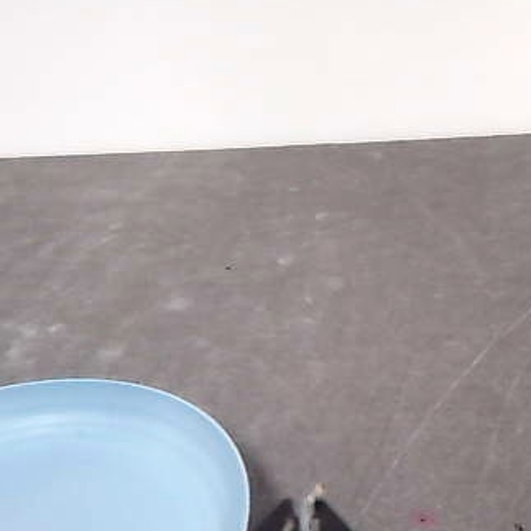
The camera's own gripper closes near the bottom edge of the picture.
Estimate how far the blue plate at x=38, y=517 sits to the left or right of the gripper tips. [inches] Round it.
Left 4 inches
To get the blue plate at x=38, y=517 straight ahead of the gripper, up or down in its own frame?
Down
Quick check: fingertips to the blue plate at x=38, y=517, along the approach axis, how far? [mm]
156 millimeters
